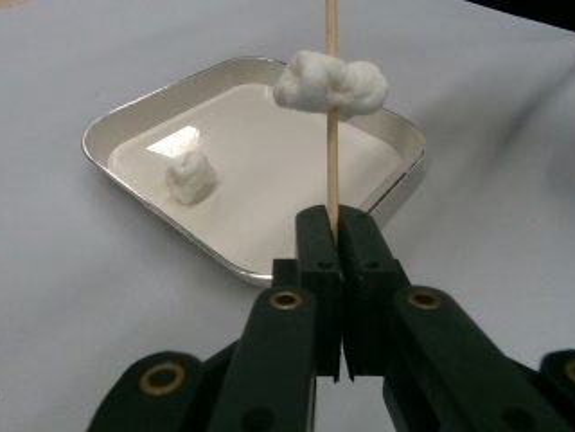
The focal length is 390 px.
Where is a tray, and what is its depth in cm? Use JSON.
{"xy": [214, 114], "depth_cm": 25.5}
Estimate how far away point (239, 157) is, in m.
0.227
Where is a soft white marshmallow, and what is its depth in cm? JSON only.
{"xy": [189, 175], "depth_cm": 18.9}
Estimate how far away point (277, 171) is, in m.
0.222
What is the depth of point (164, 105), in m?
0.241
